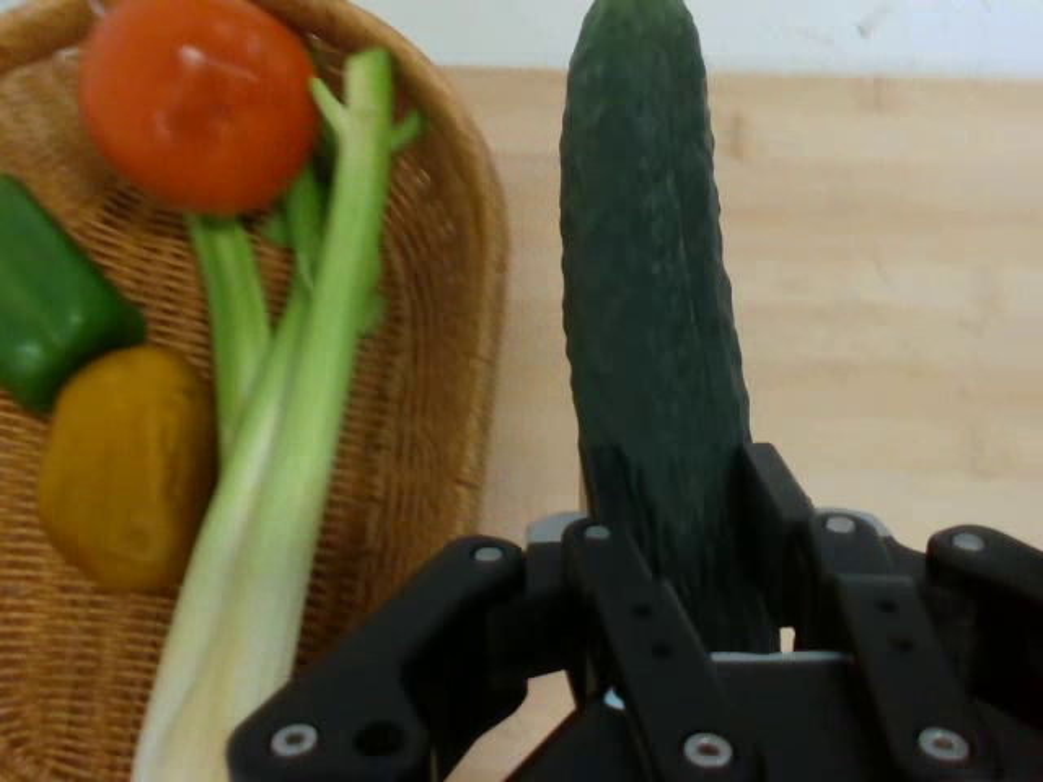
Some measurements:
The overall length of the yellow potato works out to 9.1 centimeters.
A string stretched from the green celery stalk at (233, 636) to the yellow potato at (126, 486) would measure 6.9 centimeters.
